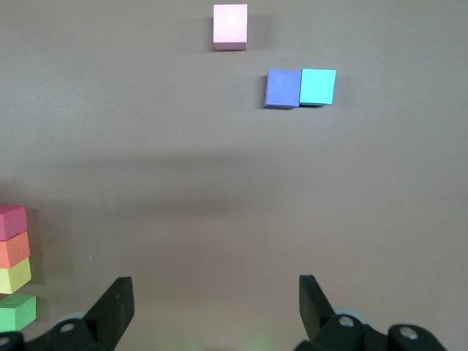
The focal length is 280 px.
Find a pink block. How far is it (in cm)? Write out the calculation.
Location: (13, 224)
Endpoints: (13, 205), (13, 236)
Apparent size = 236 - 205 = 31 px
Physical size ≈ 6.7 cm
Distance from the camera = focal length × physical size / apparent size = 280 × 6.7 / 31 = 60.5 cm
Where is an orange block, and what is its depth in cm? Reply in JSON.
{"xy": [13, 248], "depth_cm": 61.1}
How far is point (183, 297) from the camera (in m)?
0.666
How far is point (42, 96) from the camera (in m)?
0.591
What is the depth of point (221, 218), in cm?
62.2
